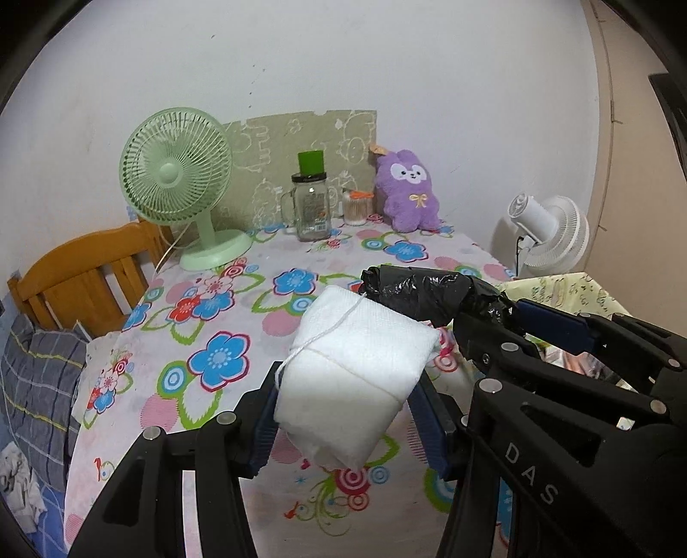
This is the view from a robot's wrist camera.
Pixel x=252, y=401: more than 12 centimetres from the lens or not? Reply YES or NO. NO.
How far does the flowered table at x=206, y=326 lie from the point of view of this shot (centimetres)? About 33.6 centimetres.
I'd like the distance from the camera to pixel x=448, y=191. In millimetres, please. About 687 millimetres.
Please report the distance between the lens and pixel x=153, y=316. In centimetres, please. About 35.6 centimetres.
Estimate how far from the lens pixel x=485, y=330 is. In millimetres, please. About 106 millimetres.
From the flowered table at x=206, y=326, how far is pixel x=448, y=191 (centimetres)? About 70.4 centimetres.
